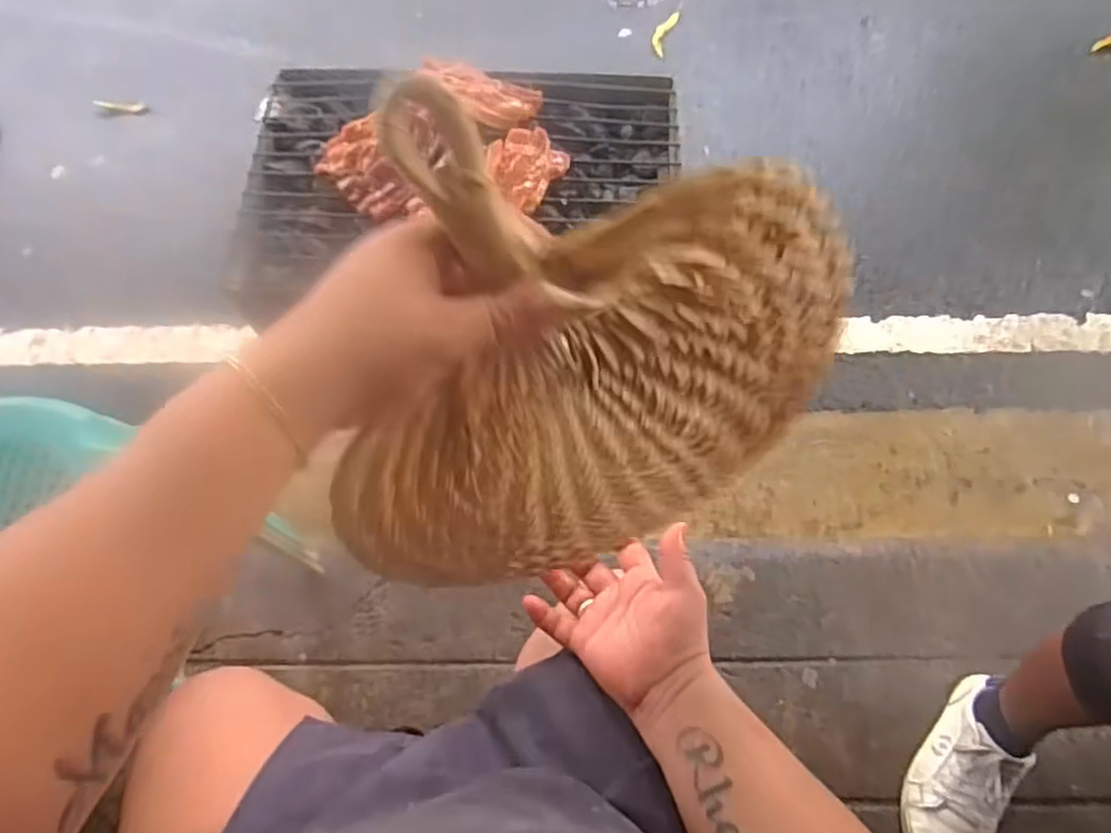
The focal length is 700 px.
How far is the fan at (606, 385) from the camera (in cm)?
39.7
